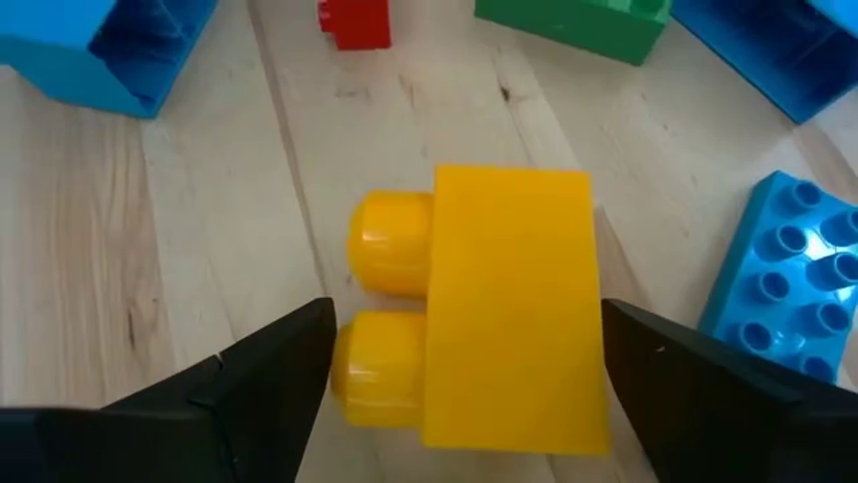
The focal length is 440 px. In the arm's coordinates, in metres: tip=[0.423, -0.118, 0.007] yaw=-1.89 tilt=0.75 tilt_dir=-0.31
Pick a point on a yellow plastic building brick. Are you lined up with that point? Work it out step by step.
Yellow plastic building brick: pixel (503, 311)
Going straight down, the gripper lands at: (471, 321)
Error right in the image: about 0.006 m
Error up in the image: about -0.001 m
Image right, in the arm's axes = (cos(yaw), sin(yaw)) = (cos(-1.89), sin(-1.89)) = (-0.314, -0.949)
Image up, in the arm's axes = (-sin(yaw), cos(yaw)) = (0.949, -0.314)
Move = error right * image right + error up * image up = 0.006 * (-0.314, -0.949) + (-0.001) * (0.949, -0.314) = (-0.003, -0.005) m
Target = tip + move = (0.423, -0.118) + (-0.003, -0.005) = (0.420, -0.123) m
Length of the move = sqrt((-0.003)^2 + (-0.005)^2) = 0.006 m
Lined up (within 0.02 m)? 0.006 < 0.02, so yes
